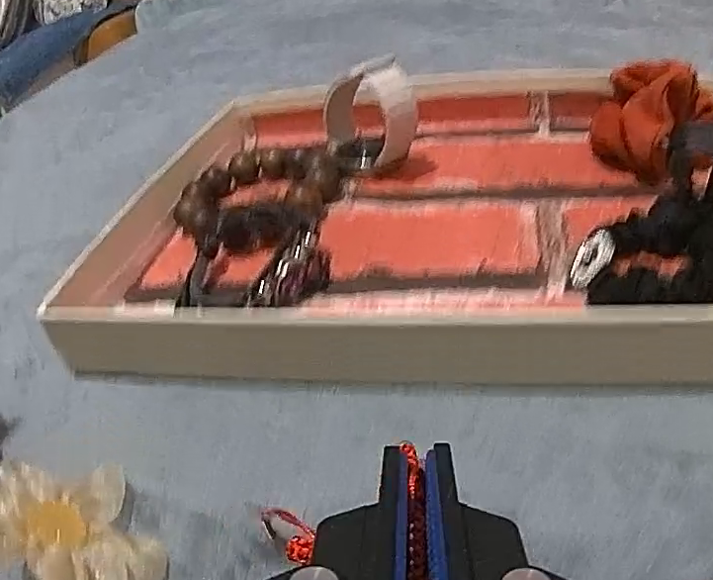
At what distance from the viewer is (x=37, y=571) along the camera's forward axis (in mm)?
145

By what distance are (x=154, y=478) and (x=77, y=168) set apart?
1.175 feet

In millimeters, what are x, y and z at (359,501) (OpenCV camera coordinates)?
(0, 63, 175)

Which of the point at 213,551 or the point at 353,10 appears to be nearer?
the point at 213,551

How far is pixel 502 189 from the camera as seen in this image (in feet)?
1.02

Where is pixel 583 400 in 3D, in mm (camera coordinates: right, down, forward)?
(75, 36, 190)

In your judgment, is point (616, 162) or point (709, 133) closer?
point (709, 133)

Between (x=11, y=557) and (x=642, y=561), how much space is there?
0.589 ft

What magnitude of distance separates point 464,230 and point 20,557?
0.23 meters

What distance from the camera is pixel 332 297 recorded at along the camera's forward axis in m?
0.26

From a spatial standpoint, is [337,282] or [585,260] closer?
[585,260]

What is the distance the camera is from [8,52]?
1537mm

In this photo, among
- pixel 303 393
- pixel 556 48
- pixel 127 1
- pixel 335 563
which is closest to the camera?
pixel 335 563

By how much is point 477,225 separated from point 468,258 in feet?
0.09

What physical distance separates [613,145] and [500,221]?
0.266 feet

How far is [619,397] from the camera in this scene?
188 mm

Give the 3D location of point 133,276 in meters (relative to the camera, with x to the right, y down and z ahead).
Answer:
(-0.114, -0.007, 0.299)

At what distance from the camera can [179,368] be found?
0.23 m

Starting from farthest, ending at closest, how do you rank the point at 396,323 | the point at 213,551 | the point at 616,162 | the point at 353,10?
the point at 353,10 > the point at 616,162 > the point at 396,323 > the point at 213,551

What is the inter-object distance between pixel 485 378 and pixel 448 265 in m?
0.08

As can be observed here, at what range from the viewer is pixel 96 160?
473 mm

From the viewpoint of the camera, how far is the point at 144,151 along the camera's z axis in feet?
1.52

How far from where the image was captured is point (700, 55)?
45.5 cm
